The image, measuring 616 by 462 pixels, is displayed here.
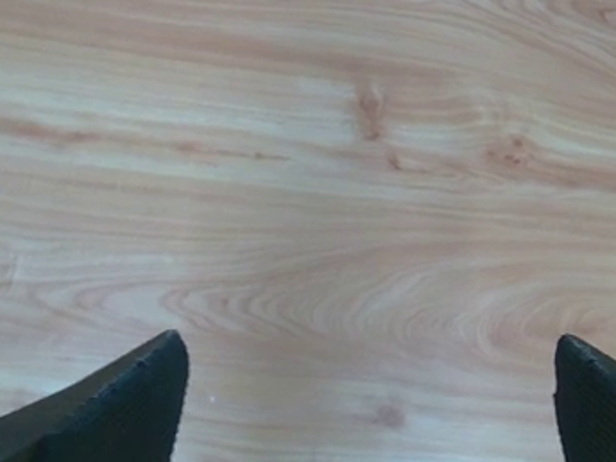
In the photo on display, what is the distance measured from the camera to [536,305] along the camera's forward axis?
39.4 centimetres

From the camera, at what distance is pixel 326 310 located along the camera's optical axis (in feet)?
1.236

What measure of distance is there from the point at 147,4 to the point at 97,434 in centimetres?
33.0

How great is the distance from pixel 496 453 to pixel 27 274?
0.868 feet

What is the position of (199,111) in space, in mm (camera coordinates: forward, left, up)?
(386, 57, 64)

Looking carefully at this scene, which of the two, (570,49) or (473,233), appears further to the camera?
(570,49)

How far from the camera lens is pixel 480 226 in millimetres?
397

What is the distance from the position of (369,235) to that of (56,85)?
7.17 inches

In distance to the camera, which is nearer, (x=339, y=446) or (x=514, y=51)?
(x=339, y=446)

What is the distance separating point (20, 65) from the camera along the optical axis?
377mm

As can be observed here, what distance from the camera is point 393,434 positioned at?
1.215ft

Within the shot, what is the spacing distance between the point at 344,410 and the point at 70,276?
156 millimetres

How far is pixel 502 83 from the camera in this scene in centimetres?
41.5

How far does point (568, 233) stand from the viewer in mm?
405

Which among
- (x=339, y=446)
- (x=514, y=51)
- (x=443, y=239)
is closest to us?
(x=339, y=446)

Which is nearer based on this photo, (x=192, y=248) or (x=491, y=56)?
(x=192, y=248)

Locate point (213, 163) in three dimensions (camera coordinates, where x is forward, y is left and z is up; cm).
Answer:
(38.2, 4.9, 3.6)

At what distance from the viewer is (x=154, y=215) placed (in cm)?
37.3

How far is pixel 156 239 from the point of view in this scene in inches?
14.61

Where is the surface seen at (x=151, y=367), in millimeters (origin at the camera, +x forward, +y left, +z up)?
(129, 28, -25)

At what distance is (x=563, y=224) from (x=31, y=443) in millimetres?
368

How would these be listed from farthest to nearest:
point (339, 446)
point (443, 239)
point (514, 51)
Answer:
1. point (514, 51)
2. point (443, 239)
3. point (339, 446)

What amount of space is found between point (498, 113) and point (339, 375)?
0.592 feet
